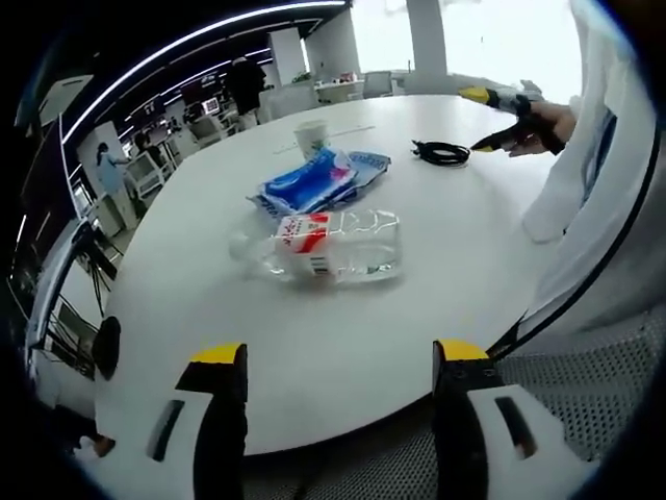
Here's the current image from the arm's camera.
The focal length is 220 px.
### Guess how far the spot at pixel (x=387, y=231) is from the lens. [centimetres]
19 centimetres

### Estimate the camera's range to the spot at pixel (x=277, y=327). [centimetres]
18 centimetres

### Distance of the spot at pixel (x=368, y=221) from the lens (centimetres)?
19 centimetres

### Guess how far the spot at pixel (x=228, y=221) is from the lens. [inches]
13 inches

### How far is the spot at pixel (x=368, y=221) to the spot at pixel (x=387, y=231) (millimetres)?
19 millimetres

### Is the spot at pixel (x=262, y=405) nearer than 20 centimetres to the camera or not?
yep

